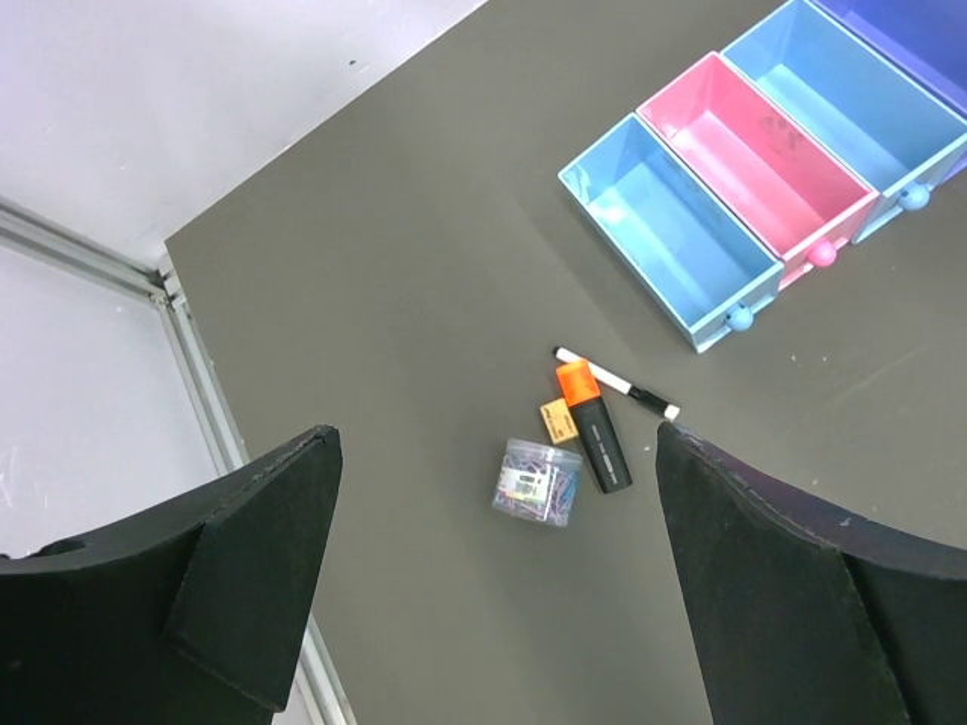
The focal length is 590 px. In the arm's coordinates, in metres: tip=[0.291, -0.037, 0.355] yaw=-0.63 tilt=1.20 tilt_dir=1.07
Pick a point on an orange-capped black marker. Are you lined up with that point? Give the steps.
Orange-capped black marker: pixel (582, 393)
Spot straight below the gripper: (629, 515)
Offset right in the picture ≈ -0.028 m
Offset up in the picture ≈ 0.092 m
Picture right, in the arm's axes = (cos(yaw), sin(yaw)) = (cos(-0.63), sin(-0.63)) = (0.808, -0.589)
Picture up, in the arm's axes = (-sin(yaw), cos(yaw)) = (0.589, 0.808)
Move = offset right × picture right + offset up × picture up = -0.028 × (0.808, -0.589) + 0.092 × (0.589, 0.808) = (0.032, 0.091) m
Goal = tip + move = (0.291, -0.037) + (0.032, 0.091) = (0.323, 0.054) m
Length of the move = √(0.032² + 0.091²) = 0.096 m
Lined up (within 0.02 m)? 0.096 ≥ 0.02, so no
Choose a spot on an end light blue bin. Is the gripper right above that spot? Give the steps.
End light blue bin: pixel (700, 263)
Spot straight below the gripper: (629, 515)
Offset right in the picture ≈ 0.070 m
Offset up in the picture ≈ 0.197 m
Picture right, in the arm's axes = (cos(yaw), sin(yaw)) = (cos(-0.63), sin(-0.63)) = (0.808, -0.589)
Picture up, in the arm's axes = (-sin(yaw), cos(yaw)) = (0.589, 0.808)
Move = offset right × picture right + offset up × picture up = 0.070 × (0.808, -0.589) + 0.197 × (0.589, 0.808) = (0.173, 0.118) m
Goal = tip + move = (0.291, -0.037) + (0.173, 0.118) = (0.464, 0.081) m
Length of the move = √(0.173² + 0.118²) = 0.209 m
Lined up (within 0.02 m)? 0.209 ≥ 0.02, so no
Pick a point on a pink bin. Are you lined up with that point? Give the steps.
Pink bin: pixel (793, 195)
Spot straight below the gripper: (629, 515)
Offset right in the picture ≈ 0.147 m
Offset up in the picture ≈ 0.246 m
Picture right, in the arm's axes = (cos(yaw), sin(yaw)) = (cos(-0.63), sin(-0.63)) = (0.808, -0.589)
Picture up, in the arm's axes = (-sin(yaw), cos(yaw)) = (0.589, 0.808)
Move = offset right × picture right + offset up × picture up = 0.147 × (0.808, -0.589) + 0.246 × (0.589, 0.808) = (0.264, 0.112) m
Goal = tip + move = (0.291, -0.037) + (0.264, 0.112) = (0.555, 0.075) m
Length of the move = √(0.264² + 0.112²) = 0.287 m
Lined up (within 0.02 m)? 0.287 ≥ 0.02, so no
